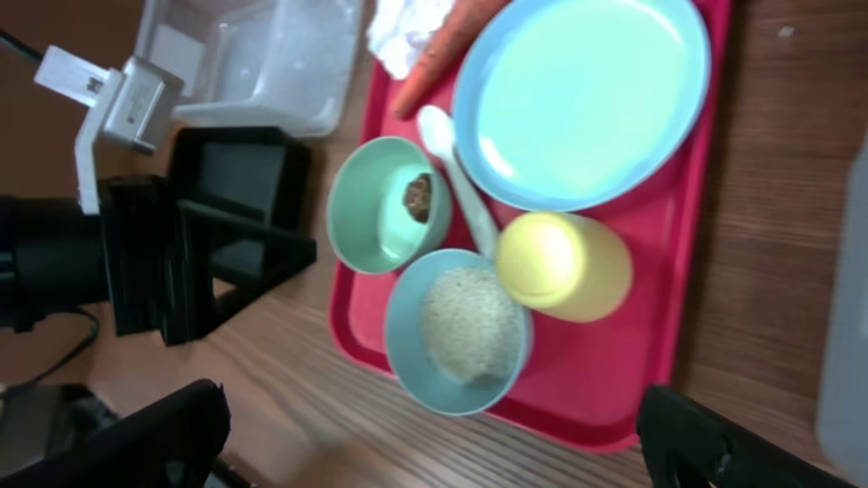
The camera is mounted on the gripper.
[INFO] finger alignment to the pale blue plate at 586,69: 12 centimeters right and 5 centimeters up
[INFO] gripper advance to level with the white tissue at 408,19: 39 centimeters
[INFO] the pale blue plate at 586,69 depth along approach from fingertips: 29 centimeters
[INFO] fingertip distance (the orange carrot at 450,39): 35 centimeters
[INFO] approach-axis distance from the jaw tips to the red tray at 594,363: 17 centimeters
[INFO] lateral and vertical gripper move to the white tissue at 408,19: 2 centimeters left and 9 centimeters up
